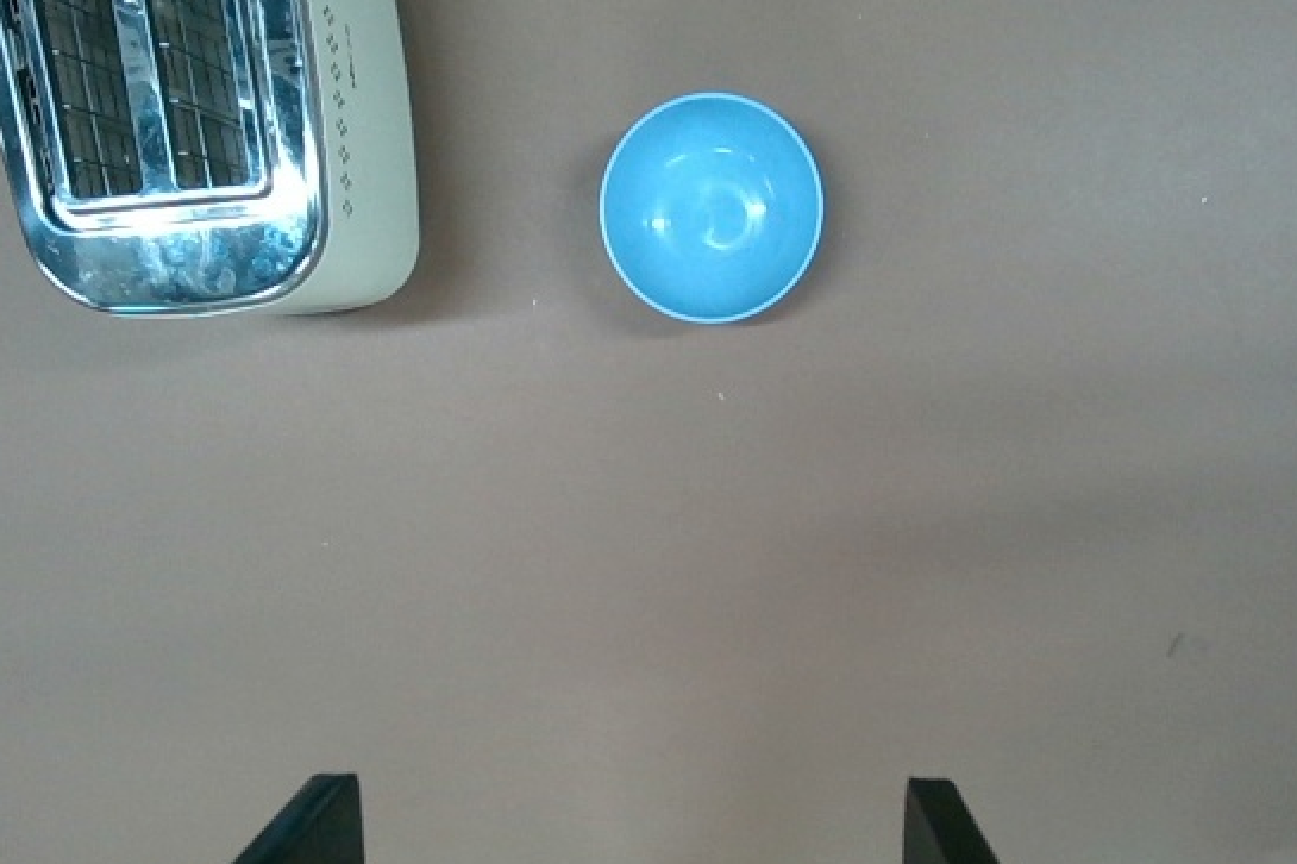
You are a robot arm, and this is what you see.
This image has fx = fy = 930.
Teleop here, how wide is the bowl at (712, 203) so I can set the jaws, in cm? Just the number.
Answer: 13.8
